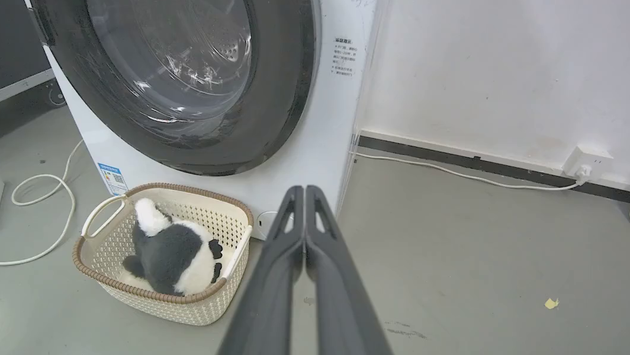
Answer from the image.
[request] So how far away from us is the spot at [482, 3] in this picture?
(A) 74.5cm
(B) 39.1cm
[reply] A
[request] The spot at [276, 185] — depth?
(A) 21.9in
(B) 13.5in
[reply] A
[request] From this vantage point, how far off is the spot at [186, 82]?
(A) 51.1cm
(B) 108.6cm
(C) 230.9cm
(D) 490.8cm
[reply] A
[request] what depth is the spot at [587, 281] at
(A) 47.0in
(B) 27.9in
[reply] B
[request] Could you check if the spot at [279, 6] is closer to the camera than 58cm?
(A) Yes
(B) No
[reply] A
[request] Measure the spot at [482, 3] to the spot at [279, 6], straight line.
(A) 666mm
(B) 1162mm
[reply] A
